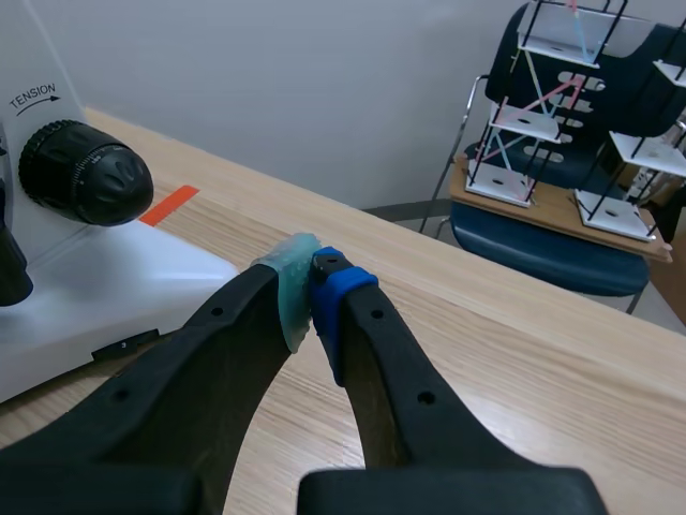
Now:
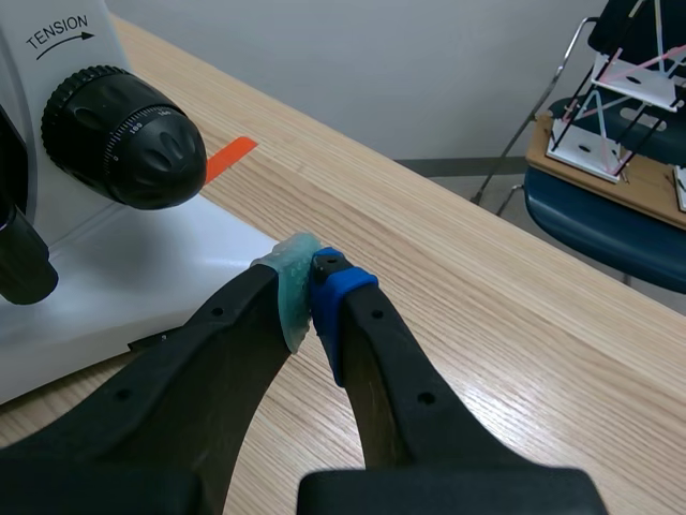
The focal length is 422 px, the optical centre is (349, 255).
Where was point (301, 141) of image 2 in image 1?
[237, 185]
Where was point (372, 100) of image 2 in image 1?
[306, 158]
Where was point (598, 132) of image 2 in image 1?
[505, 166]
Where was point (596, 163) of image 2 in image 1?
[508, 193]
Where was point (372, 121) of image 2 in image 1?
[309, 178]
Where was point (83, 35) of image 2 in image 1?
[51, 98]
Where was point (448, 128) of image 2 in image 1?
[379, 178]
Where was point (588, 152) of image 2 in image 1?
[501, 185]
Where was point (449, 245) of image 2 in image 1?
[370, 254]
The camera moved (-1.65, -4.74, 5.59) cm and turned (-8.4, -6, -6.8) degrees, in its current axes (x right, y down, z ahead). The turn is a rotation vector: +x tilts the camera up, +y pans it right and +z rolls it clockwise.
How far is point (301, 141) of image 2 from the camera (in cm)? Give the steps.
Match in image 1: (237, 185)
Lens distortion: small
Corrected for the turn = (237, 185) rotated by (8.4, 6, 6.8) degrees = (293, 111)
Shift in y = 111 - 141 = -30 px
Pixels from centre = 111 - 255 = -144 px
Depth = (focal length × move down - pixels from centre × move ahead) / shift = (422 × (-4.74) - (-144) × 5.59) / (-30) = (-2000.28 - (-804.96)) / (-30) = -1195.32 / (-30) = 39.8 cm
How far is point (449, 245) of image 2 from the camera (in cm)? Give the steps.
Match in image 1: (370, 254)
Lens distortion: small
Corrected for the turn = (370, 254) rotated by (8.4, 6, 6.8) degrees = (419, 197)
Shift in y = 197 - 245 = -48 px
Pixels from centre = 197 - 255 = -58 px
Depth = (focal length × move down - pixels from centre × move ahead) / shift = (422 × (-4.74) - (-58) × 5.59) / (-48) = (-2000.28 - (-324.22)) / (-48) = -1676.06 / (-48) = 34.9 cm
